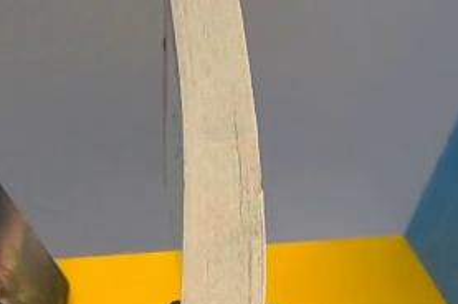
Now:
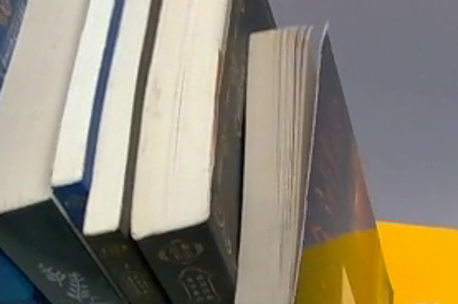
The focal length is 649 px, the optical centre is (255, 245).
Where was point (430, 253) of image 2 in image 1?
[144, 271]
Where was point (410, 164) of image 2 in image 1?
[162, 222]
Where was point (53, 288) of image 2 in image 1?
out of view
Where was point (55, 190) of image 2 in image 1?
out of view
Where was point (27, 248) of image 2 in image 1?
out of view
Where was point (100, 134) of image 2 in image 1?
out of view
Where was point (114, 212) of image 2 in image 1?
out of view
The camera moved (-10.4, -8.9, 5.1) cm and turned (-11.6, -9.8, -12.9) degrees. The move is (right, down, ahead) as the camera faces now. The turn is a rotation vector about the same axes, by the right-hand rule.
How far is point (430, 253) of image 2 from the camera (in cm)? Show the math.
In image 1: (144, 271)
Lens distortion: small
Corrected for the turn = (144, 271) rotated by (11.6, 9.8, 12.9) degrees = (267, 127)
Disparity in x = 267 - 430 = -163 px
Pixels from centre = 267 - 255 = 12 px
Depth = (focal length * move right - pixels from centre * move ahead) / disparity = (649 * (-10.4) - 12 * 5.1) / (-163) = (-6749.6 - 61.2) / (-163) = -6810.8 / (-163) = 41.8 cm
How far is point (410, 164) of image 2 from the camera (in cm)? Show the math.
In image 1: (162, 222)
Lens distortion: small
Corrected for the turn = (162, 222) rotated by (11.6, 9.8, 12.9) degrees = (295, 81)
Disparity in x = 295 - 410 = -115 px
Pixels from centre = 295 - 255 = 40 px
Depth = (focal length * move right - pixels from centre * move ahead) / disparity = (649 * (-10.4) - 40 * 5.1) / (-115) = (-6749.6 - 204) / (-115) = -6953.6 / (-115) = 60.5 cm
